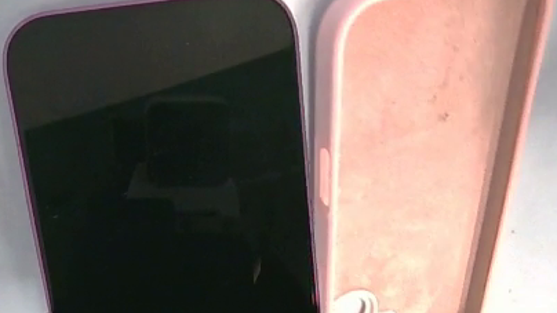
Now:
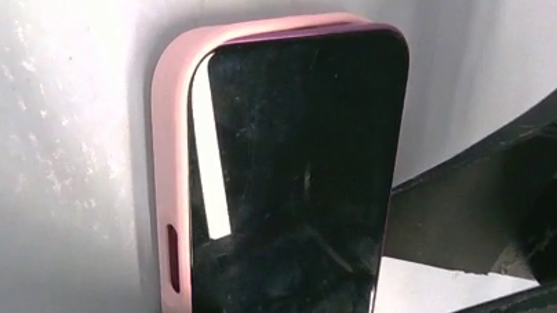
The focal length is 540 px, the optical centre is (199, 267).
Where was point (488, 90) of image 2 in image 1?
out of view
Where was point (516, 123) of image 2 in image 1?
out of view
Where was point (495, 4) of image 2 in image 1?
out of view
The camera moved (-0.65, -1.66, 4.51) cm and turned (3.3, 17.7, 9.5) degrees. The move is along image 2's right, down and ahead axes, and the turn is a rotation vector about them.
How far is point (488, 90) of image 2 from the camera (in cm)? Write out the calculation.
In image 1: out of view, so can't triangulate
Estimated depth ≈ 22.0 cm
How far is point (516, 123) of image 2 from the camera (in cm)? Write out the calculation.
In image 1: out of view, so can't triangulate
Estimated depth ≈ 17.4 cm
